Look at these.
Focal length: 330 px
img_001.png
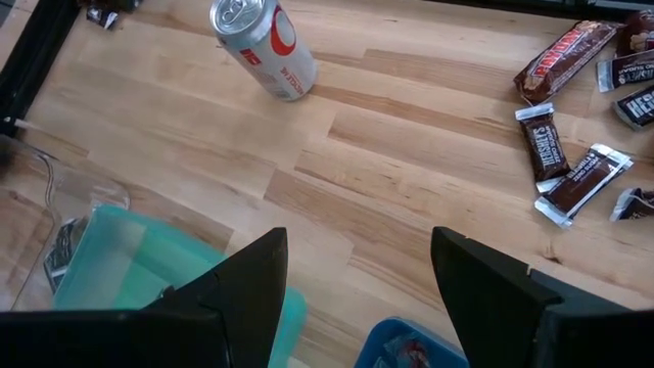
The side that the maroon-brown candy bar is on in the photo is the right.
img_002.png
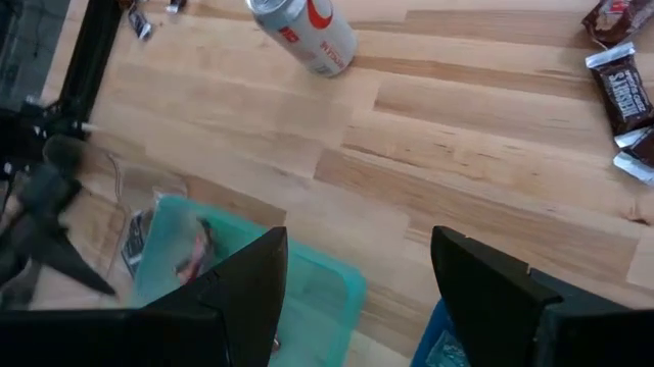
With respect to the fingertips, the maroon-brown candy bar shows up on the right side of the frame.
